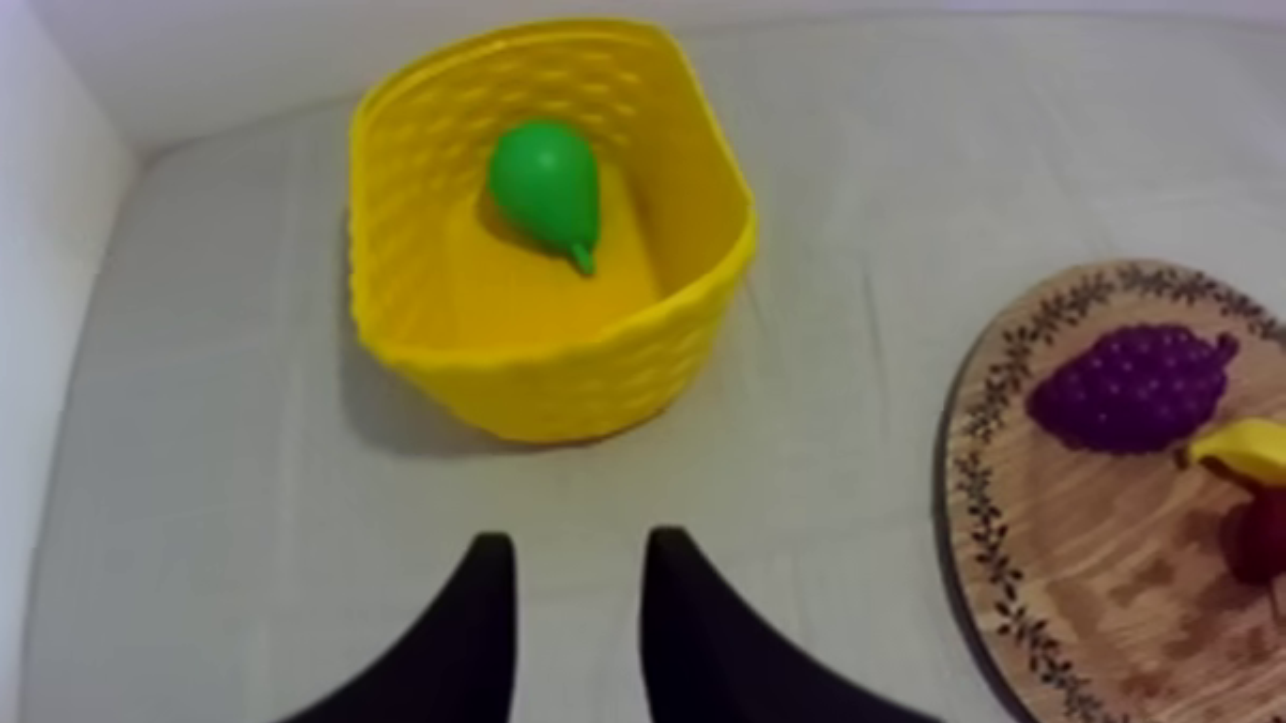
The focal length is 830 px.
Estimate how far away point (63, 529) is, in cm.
48.5
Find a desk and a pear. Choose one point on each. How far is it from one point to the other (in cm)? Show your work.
Desk: pixel (234, 559), depth: about 45.4 cm
Pear: pixel (546, 191), depth: about 46.9 cm
Offset in the image plane: about 28.2 cm
Depth offset = 46.9 - 45.4 = 1.5 cm
Distance = sqrt(offset in the image plane^2 + depth offset^2) = sqrt(28.2^2 + 1.5^2) = 28.2 cm
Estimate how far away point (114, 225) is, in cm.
63.0
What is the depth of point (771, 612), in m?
0.396
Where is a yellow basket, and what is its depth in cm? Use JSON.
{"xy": [555, 386], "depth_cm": 37.7}
